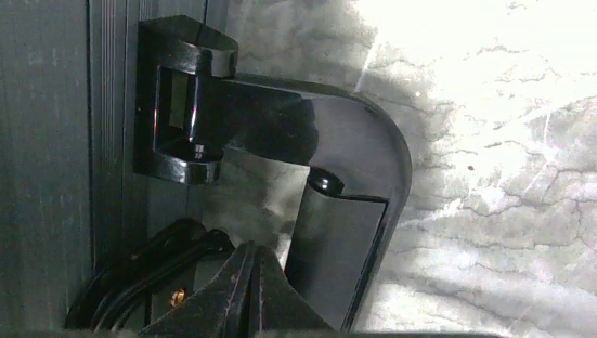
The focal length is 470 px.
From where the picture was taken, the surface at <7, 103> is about 8 cm away.
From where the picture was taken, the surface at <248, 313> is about 9 cm away.
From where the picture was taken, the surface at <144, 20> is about 10 cm away.
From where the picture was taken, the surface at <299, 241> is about 13 cm away.
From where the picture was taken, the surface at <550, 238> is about 12 cm away.
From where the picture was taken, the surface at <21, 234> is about 9 cm away.
